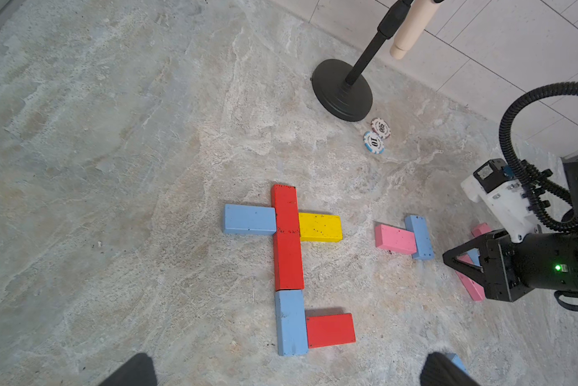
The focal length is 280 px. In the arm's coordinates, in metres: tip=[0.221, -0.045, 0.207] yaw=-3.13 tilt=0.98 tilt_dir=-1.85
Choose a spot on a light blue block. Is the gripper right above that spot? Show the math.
Light blue block: at (291, 318)
Where the gripper would land: (205, 353)
Error right in the picture ≈ 0.082 m
Error up in the picture ≈ 0.029 m
Picture right, in the arm's axes = (cos(yaw), sin(yaw)) = (cos(-3.13), sin(-3.13)) = (-1.000, -0.012)
Picture up, in the arm's axes = (-sin(yaw), cos(yaw)) = (0.012, -1.000)
Move = error right × picture right + error up × picture up = 0.082 × (-1.000, -0.012) + 0.029 × (0.012, -1.000) = (-0.082, -0.030) m
New position = tip + move = (0.221, -0.045) + (-0.082, -0.030) = (0.139, -0.075) m
Length of the move = √((-0.082)² + (-0.030)²) = 0.087 m
Lined up (within 0.02 m)? 0.087 ≥ 0.02, so no
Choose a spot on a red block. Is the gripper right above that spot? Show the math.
Red block: at (330, 330)
Where the gripper would land: (205, 353)
Error right in the picture ≈ 0.129 m
Error up in the picture ≈ 0.019 m
Picture right, in the arm's axes = (cos(yaw), sin(yaw)) = (cos(-3.13), sin(-3.13)) = (-1.000, -0.012)
Picture up, in the arm's axes = (-sin(yaw), cos(yaw)) = (0.012, -1.000)
Move = error right × picture right + error up × picture up = 0.129 × (-1.000, -0.012) + 0.019 × (0.012, -1.000) = (-0.129, -0.021) m
New position = tip + move = (0.221, -0.045) + (-0.129, -0.021) = (0.092, -0.066) m
Length of the move = √((-0.129)² + (-0.021)²) = 0.131 m
Lined up (within 0.02 m)? 0.131 ≥ 0.02, so no
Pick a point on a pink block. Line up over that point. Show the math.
Pink block: at (394, 239)
Where the gripper would land: (205, 353)
Error right in the picture ≈ 0.237 m
Error up in the picture ≈ 0.127 m
Picture right, in the arm's axes = (cos(yaw), sin(yaw)) = (cos(-3.13), sin(-3.13)) = (-1.000, -0.012)
Picture up, in the arm's axes = (-sin(yaw), cos(yaw)) = (0.012, -1.000)
Move = error right × picture right + error up × picture up = 0.237 × (-1.000, -0.012) + 0.127 × (0.012, -1.000) = (-0.235, -0.130) m
New position = tip + move = (0.221, -0.045) + (-0.235, -0.130) = (-0.014, -0.175) m
Length of the move = √((-0.235)² + (-0.130)²) = 0.269 m
Lined up to begin with (within 0.02 m)? 0.269 ≥ 0.02, so no
